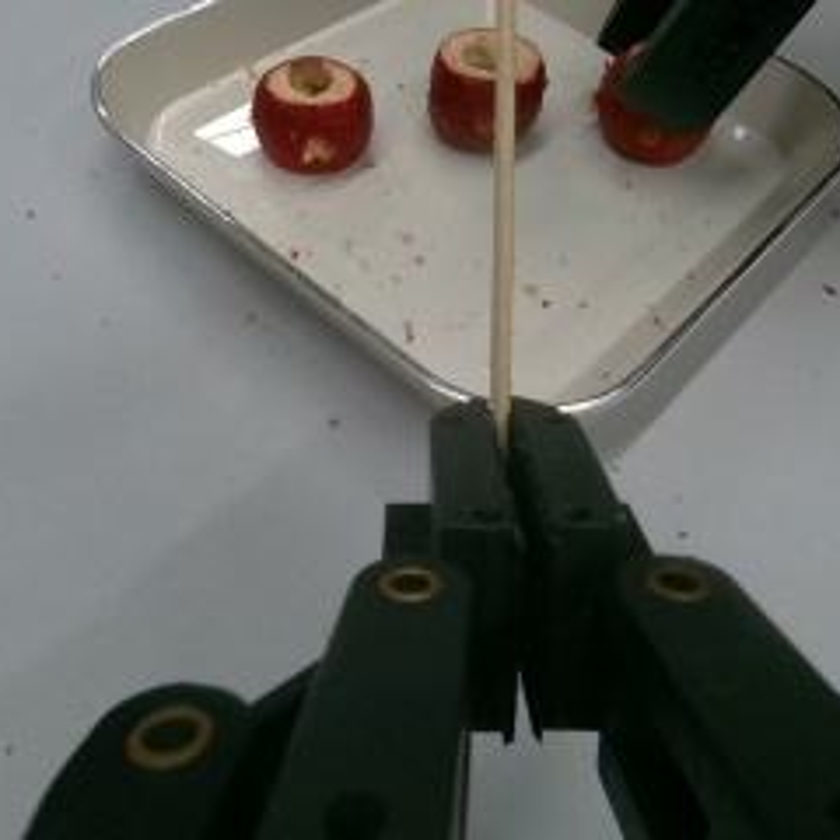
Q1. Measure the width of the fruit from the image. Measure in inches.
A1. 1.1

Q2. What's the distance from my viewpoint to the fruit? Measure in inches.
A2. 6.9

